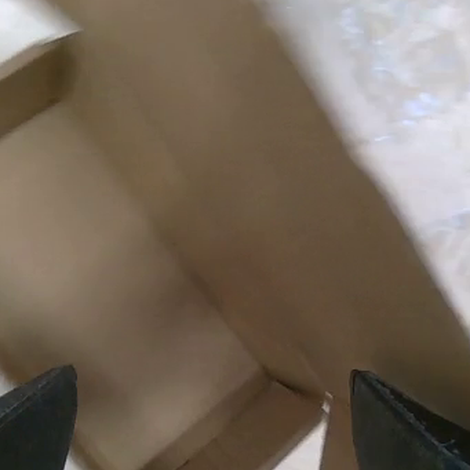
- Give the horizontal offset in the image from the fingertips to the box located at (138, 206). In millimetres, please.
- 38 mm to the left
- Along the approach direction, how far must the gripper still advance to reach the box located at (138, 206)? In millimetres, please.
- Approx. 114 mm
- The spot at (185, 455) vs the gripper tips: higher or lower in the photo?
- Lower
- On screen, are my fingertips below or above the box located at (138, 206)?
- Below
